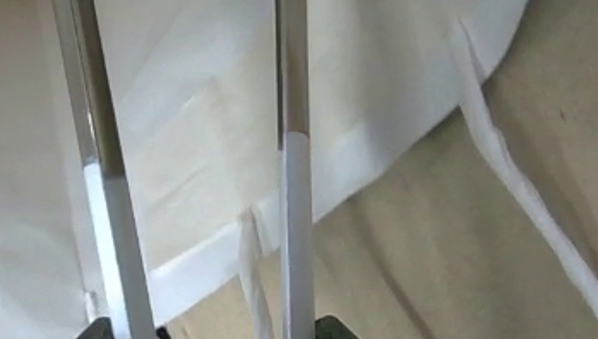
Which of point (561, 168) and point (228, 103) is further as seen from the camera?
point (228, 103)

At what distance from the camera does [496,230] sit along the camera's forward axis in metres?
0.157

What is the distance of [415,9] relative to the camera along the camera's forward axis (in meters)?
0.158

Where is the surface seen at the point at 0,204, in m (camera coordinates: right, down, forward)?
(-0.103, 0.012, 0.248)

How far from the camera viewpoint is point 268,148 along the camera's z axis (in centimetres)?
22.1

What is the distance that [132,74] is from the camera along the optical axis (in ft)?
0.835

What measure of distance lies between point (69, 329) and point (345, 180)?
0.120 metres

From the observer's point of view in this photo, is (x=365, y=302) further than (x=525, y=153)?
Yes

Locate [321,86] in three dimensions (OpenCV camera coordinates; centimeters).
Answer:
(0.5, -2.0, 19.1)

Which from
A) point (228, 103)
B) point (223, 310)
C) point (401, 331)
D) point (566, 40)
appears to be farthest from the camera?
point (223, 310)

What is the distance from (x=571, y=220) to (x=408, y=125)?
42 mm

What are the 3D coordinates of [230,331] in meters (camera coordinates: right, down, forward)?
(-0.026, 0.062, 0.278)

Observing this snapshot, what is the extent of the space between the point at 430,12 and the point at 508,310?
0.064 m

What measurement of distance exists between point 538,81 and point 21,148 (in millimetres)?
185

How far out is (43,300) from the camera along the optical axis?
0.245 meters

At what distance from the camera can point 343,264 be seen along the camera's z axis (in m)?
0.205

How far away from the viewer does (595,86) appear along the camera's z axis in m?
0.132

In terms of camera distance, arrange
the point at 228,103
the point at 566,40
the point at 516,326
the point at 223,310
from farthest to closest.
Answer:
1. the point at 223,310
2. the point at 228,103
3. the point at 516,326
4. the point at 566,40

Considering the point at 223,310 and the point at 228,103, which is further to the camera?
the point at 223,310

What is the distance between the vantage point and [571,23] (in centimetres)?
13.3

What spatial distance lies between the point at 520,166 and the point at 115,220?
7.8 centimetres

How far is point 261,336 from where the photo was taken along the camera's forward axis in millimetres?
252
